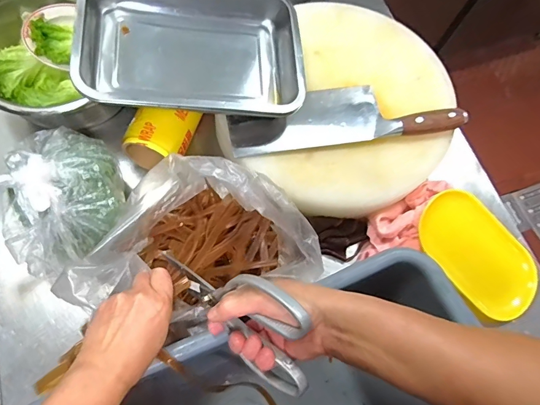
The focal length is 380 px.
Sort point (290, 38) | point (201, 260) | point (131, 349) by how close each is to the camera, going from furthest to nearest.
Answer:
point (290, 38) → point (201, 260) → point (131, 349)

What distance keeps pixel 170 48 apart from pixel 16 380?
529mm

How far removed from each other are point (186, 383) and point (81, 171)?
1.010 ft

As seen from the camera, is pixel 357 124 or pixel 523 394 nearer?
pixel 523 394

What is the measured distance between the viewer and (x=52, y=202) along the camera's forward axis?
401 millimetres

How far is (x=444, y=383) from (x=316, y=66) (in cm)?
48.9

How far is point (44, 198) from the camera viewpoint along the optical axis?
39.5 cm

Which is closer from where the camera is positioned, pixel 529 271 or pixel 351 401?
pixel 351 401

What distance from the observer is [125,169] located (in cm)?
66.0

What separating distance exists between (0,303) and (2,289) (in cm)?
2.1

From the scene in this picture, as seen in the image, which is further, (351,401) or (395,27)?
(395,27)

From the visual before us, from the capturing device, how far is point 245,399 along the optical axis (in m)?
0.500

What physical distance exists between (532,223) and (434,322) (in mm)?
1635

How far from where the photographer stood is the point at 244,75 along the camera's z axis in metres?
0.606

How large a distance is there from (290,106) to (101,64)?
0.272 meters

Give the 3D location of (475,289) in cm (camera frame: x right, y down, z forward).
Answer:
(27.7, 12.2, 57.2)

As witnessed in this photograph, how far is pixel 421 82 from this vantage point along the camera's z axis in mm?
651

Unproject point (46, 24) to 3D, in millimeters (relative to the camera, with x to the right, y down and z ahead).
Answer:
(-352, -278, 564)

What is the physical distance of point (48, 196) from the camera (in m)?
0.397

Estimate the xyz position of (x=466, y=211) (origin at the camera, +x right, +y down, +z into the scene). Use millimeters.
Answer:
(275, 14, 597)

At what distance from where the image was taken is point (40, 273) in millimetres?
455

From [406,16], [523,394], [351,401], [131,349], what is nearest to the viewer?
[523,394]

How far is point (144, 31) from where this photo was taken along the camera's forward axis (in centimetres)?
55.7
